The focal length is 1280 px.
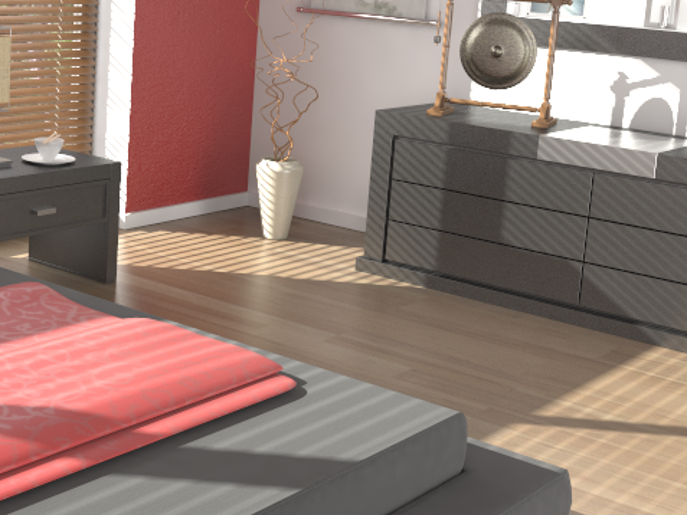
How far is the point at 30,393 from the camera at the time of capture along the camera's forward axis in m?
2.30

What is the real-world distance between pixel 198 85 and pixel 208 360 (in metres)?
2.96

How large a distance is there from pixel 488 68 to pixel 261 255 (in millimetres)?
1111

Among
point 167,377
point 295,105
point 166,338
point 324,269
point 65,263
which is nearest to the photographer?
point 167,377

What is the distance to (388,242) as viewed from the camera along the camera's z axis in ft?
15.5

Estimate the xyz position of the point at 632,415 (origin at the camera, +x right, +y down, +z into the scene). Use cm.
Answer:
(77, 42, 356)

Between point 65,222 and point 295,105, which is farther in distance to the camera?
point 295,105

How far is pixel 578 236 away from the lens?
170 inches

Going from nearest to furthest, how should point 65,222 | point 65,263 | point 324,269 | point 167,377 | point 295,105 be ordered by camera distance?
point 167,377 → point 65,222 → point 65,263 → point 324,269 → point 295,105

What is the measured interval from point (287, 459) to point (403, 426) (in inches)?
11.7

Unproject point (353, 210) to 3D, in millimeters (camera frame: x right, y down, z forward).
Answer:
(41, -201, 5480)

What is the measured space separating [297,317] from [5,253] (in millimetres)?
1198

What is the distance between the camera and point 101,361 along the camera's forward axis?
250cm

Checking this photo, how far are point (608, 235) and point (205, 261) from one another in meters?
1.46

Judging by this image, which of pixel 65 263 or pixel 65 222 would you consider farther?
pixel 65 263

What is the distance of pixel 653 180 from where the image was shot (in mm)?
4153

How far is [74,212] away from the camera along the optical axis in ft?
13.6

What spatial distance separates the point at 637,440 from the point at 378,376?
722 millimetres

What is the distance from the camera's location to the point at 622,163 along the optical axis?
4177mm

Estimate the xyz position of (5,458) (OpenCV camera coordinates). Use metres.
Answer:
(-0.55, 0.32, 2.04)

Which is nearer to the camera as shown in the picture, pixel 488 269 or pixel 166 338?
pixel 166 338

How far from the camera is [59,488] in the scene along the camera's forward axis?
2050 mm

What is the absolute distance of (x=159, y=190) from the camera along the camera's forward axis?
529 centimetres
